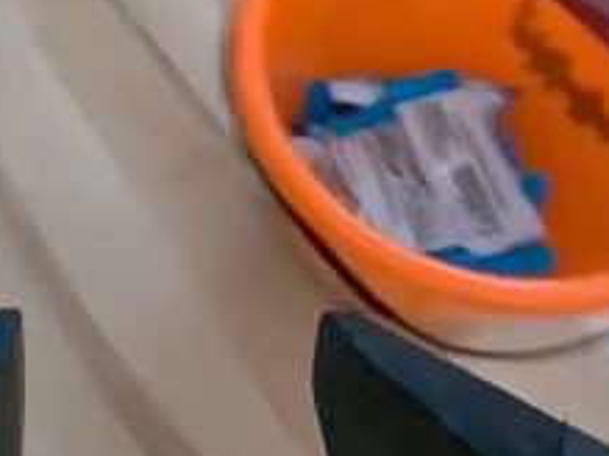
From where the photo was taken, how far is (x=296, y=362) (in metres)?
0.387

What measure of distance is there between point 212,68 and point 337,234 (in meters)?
0.191

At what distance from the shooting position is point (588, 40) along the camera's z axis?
37.0 cm

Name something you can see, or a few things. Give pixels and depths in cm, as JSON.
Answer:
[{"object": "blue-and-white bar", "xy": [421, 171], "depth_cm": 37.5}]

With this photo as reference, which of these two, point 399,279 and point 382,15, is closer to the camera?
point 399,279

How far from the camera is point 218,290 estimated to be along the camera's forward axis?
1.290 ft

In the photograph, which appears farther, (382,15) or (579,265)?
(382,15)

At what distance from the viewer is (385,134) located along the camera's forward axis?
0.384 meters

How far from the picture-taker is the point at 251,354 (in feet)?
1.263

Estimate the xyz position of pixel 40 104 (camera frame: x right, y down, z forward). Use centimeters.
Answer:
(-12.5, -5.9, 41.5)

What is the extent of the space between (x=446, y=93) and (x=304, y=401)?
139mm

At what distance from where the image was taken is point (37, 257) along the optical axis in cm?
38.7

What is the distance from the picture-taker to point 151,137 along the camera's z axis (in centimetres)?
41.6

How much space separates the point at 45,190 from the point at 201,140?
2.97 inches

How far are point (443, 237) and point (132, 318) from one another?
0.430 ft

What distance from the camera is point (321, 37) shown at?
0.367 meters

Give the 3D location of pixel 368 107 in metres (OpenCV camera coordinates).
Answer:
(0.025, -0.051, 0.392)

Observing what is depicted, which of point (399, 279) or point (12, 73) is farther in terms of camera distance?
point (12, 73)
